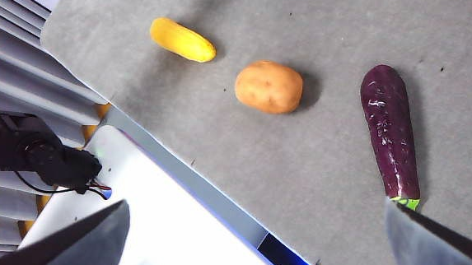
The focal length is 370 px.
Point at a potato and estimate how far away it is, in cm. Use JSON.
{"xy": [268, 86], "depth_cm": 43.3}
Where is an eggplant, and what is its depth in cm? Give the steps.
Location: (383, 89)
Edge pixels: (372, 142), (412, 134)
Apparent size = √((412 − 372)² + (142 − 134)²) = 41 px
Real size ≈ 3.9 cm
Depth = focal length × real size ÷ apparent size = 370 × 3.9 ÷ 41 = 35.2 cm
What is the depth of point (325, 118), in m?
0.447
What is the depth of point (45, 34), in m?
0.786
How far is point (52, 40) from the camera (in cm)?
76.7
